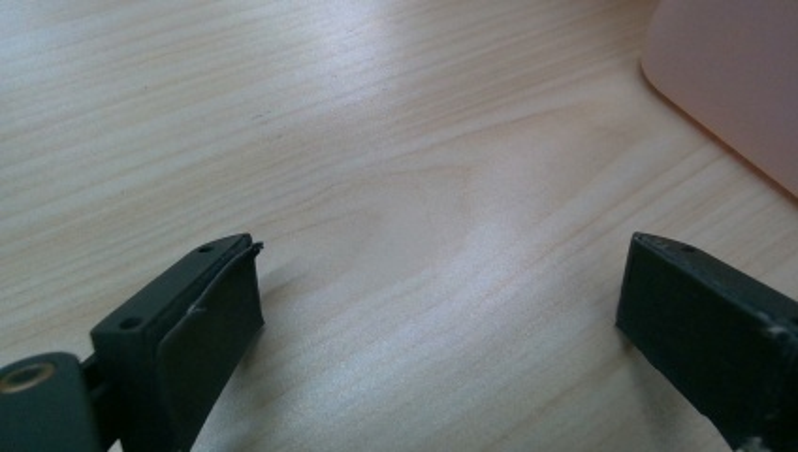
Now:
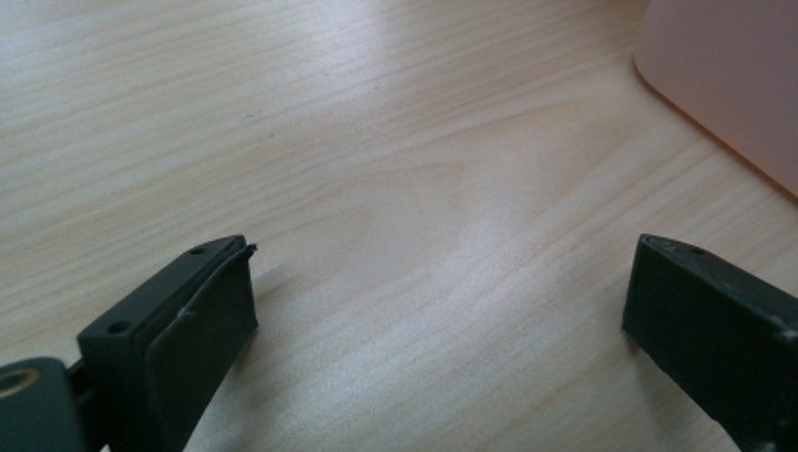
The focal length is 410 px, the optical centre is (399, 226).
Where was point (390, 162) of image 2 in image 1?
[397, 164]
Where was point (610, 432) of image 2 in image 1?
[615, 434]
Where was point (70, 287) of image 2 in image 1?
[80, 284]
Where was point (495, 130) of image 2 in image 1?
[502, 133]
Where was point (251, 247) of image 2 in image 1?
[257, 245]
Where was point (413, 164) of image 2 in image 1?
[420, 166]
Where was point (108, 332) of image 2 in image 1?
[120, 328]
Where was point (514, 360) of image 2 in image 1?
[520, 362]
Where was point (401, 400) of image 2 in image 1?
[408, 400]
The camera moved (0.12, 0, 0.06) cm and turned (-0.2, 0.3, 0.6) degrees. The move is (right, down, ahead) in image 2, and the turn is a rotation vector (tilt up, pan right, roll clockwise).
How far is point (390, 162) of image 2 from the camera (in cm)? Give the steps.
Same point in image 1: (397, 164)
Lens distortion: small
With the camera's turn undone = (397, 164) rotated by (0.2, -0.3, -0.6) degrees = (394, 163)
Disparity in x = 394 - 390 = 4 px, too small to triangulate
Estimated depth ≈ 12.1 cm
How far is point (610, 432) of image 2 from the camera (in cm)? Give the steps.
Same point in image 1: (615, 434)
Lens distortion: small
With the camera's turn undone = (615, 434) rotated by (0.2, -0.3, -0.6) degrees = (614, 429)
Disparity in x = 614 - 610 = 4 px, too small to triangulate
Estimated depth ≈ 8.9 cm
